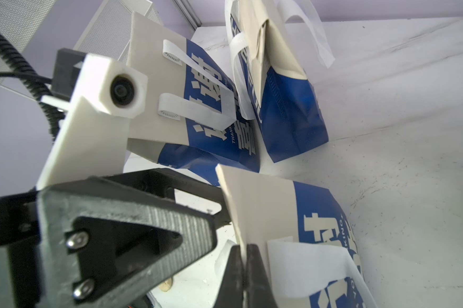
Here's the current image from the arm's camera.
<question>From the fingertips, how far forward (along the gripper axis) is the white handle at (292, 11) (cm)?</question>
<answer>around 13.6 centimeters</answer>
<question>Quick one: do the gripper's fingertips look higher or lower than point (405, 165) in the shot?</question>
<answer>lower</answer>
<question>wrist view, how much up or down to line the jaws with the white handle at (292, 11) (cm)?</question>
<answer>12.5 centimeters up</answer>
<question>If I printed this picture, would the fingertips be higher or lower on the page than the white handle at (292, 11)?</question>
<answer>lower</answer>
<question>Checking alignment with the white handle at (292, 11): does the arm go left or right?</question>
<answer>right</answer>
